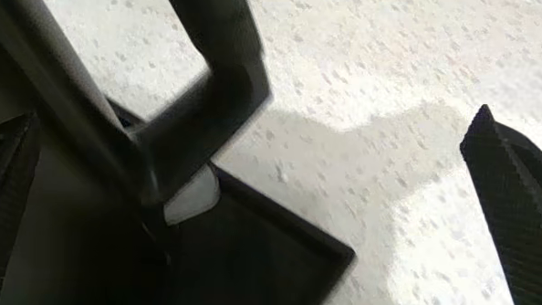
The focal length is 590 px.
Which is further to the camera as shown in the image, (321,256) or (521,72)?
(521,72)

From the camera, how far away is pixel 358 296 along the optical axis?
0.248 metres

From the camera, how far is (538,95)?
29.5 centimetres

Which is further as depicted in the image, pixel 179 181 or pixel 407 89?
pixel 407 89

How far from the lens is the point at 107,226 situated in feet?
0.661

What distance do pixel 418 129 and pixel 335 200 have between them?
0.056 m

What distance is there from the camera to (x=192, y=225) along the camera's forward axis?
0.839 feet

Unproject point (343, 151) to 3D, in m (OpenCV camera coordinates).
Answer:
(0.034, -0.001, 0.289)

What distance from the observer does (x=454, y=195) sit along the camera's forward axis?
270mm

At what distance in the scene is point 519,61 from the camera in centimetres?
30.7

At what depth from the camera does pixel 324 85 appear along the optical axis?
0.312m

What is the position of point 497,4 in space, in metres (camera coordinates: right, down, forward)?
(0.121, -0.080, 0.331)

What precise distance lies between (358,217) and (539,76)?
0.387ft

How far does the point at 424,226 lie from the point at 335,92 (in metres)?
0.085

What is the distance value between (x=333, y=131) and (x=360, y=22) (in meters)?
0.076

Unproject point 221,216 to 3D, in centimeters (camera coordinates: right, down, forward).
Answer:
(-2.2, 2.8, 25.8)

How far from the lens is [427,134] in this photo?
0.949 ft

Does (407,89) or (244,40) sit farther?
(407,89)

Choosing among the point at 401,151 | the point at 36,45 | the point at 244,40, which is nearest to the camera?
the point at 36,45

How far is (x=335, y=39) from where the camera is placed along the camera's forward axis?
32.9cm

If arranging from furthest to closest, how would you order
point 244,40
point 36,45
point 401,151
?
1. point 401,151
2. point 244,40
3. point 36,45

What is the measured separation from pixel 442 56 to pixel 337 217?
0.358ft

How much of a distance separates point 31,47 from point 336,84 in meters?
0.193
